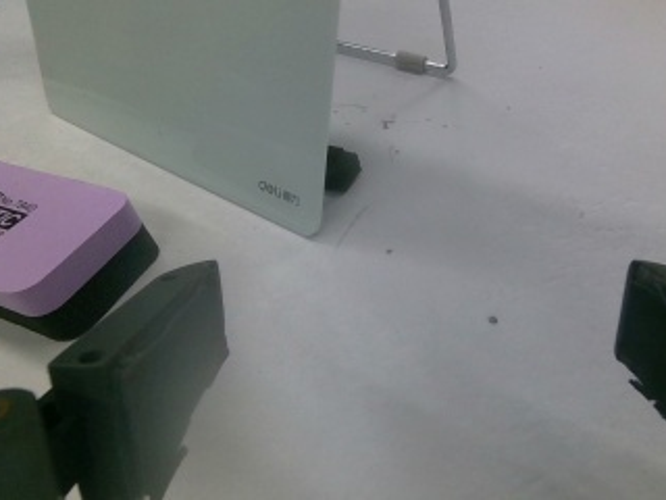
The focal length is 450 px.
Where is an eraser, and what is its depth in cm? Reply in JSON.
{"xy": [48, 248], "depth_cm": 14.3}
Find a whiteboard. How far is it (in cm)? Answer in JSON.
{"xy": [192, 80], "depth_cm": 18.4}
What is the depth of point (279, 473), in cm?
11.7
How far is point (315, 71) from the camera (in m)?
0.148
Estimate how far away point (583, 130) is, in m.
0.214
